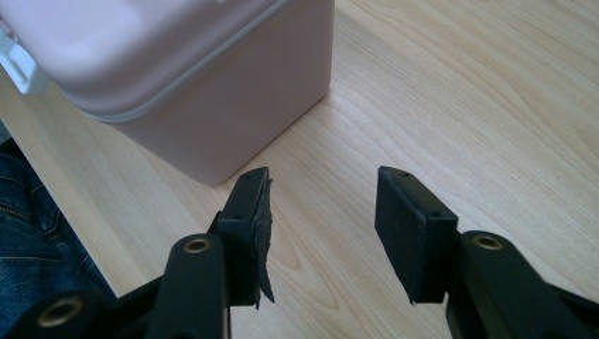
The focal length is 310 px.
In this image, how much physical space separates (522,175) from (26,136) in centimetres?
43.6

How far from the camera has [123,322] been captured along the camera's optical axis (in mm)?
61

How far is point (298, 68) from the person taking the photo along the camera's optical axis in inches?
7.99

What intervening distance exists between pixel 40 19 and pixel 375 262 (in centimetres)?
22.9

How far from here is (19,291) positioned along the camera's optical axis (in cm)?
21.9

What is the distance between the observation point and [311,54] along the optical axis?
20.1cm

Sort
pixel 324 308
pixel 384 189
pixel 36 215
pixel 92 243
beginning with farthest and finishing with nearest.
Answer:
pixel 36 215 > pixel 92 243 > pixel 324 308 > pixel 384 189

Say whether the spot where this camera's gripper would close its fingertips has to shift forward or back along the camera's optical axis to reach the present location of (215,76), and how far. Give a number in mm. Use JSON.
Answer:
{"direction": "forward", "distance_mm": 38}

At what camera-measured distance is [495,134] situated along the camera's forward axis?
25.0cm

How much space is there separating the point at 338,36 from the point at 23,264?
322mm

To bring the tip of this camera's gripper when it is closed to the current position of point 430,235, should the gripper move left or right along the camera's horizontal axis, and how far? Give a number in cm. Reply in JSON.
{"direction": "right", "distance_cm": 2.1}

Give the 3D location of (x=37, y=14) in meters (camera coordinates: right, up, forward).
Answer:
(-0.102, 0.060, 0.119)

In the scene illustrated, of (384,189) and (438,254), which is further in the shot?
(384,189)

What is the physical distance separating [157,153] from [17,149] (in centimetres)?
22.7

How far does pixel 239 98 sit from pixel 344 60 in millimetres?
144

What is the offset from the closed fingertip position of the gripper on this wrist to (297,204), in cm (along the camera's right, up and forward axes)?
(-1.0, -2.1, 13.4)

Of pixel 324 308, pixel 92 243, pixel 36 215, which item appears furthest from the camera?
pixel 36 215

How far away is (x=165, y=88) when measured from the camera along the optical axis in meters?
0.133

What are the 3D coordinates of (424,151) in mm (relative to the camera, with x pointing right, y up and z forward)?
(103, 14, 251)

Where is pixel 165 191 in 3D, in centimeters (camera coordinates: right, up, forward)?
(-11.3, -1.9, 26.0)

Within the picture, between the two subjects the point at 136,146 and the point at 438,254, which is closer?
the point at 438,254

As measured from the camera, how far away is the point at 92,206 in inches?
10.27

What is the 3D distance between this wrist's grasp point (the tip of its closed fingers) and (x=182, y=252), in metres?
0.059

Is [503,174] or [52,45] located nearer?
[52,45]

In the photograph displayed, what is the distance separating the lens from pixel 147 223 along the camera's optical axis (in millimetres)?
252

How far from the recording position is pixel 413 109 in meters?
0.263

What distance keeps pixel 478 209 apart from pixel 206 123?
20.6 centimetres
